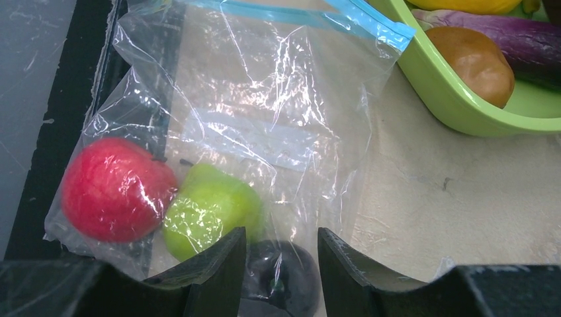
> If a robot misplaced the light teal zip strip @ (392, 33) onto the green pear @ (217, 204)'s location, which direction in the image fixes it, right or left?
Right.
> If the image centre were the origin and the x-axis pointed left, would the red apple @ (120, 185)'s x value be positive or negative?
Positive.
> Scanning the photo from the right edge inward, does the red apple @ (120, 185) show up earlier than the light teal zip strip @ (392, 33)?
No.
